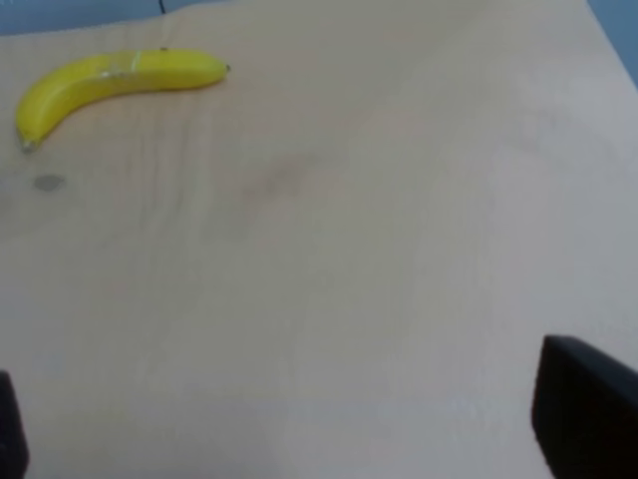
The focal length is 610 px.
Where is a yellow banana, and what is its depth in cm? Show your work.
Position in the image: (83, 82)
Edges: (16, 119), (201, 52)
Size in pixels = √((201 − 16)² + (119 − 52)²) = 197 px
Real size ≈ 16.7 cm
Distance = focal length × real size / size in pixels = 610 × 16.7 / 197 = 51.7 cm
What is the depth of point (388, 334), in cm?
41.1
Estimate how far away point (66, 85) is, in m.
0.536
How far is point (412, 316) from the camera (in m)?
0.418
